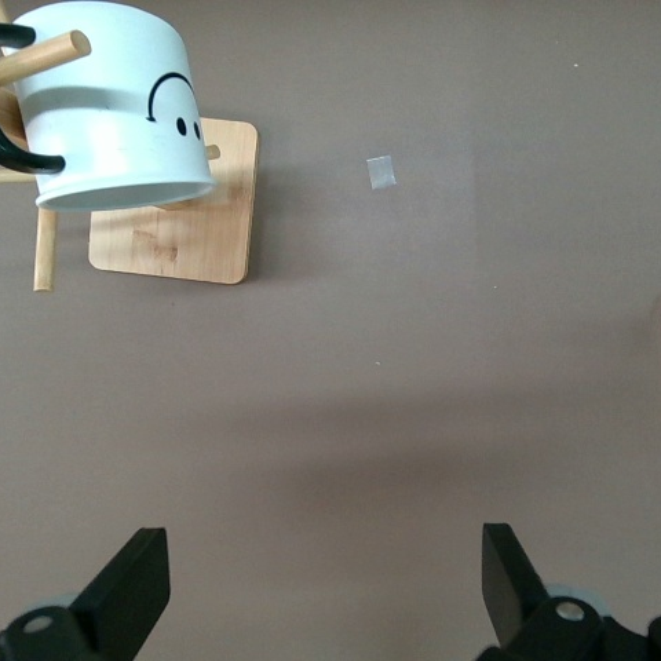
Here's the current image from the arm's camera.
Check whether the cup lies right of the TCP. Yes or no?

No

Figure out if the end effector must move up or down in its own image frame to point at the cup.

Up

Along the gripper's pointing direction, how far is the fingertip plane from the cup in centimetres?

10.5 centimetres

